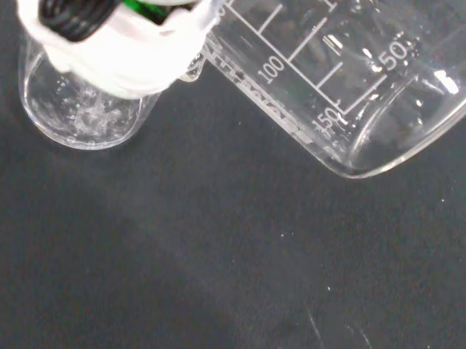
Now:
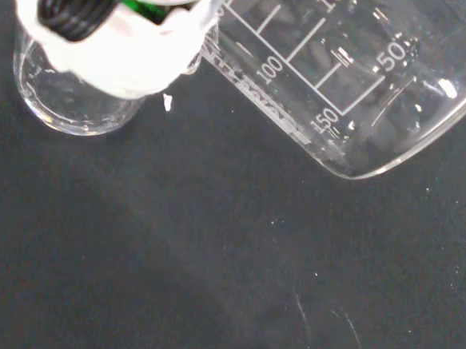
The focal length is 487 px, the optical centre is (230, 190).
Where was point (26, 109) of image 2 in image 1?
[31, 125]
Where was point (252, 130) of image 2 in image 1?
[259, 142]
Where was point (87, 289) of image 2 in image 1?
[92, 304]
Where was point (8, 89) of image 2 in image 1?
[13, 104]
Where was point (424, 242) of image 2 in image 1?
[440, 254]
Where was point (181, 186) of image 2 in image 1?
[187, 198]
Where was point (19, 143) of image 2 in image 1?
[24, 157]
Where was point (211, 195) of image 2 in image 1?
[218, 207]
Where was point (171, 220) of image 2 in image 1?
[177, 233]
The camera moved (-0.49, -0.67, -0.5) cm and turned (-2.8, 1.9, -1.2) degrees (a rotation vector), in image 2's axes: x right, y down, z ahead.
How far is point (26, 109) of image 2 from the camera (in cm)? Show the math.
Same point in image 1: (31, 125)
Lens distortion: small
Corrected for the turn = (31, 125) rotated by (2.8, -1.9, 1.2) degrees = (12, 95)
Disparity in x = 12 - 26 = -14 px
Pixels from centre = 12 - 230 = -218 px
Depth = (focal length * move right - pixels from centre * move ahead) / disparity = (487 * (-0.49) - (-218) * (-0.5)) / (-14) = (-238.63 - 109) / (-14) = -347.63 / (-14) = 24.8 cm
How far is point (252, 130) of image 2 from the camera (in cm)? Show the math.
Same point in image 1: (259, 142)
Lens distortion: small
Corrected for the turn = (259, 142) rotated by (2.8, -1.9, 1.2) degrees = (244, 118)
Disparity in y = 118 - 130 = -12 px
Pixels from centre = 118 - 190 = -72 px
Depth = (focal length * move down - pixels from centre * move ahead) / disparity = (487 * (-0.67) - (-72) * (-0.5)) / (-12) = (-326.29 - 36) / (-12) = -362.29 / (-12) = 30.2 cm
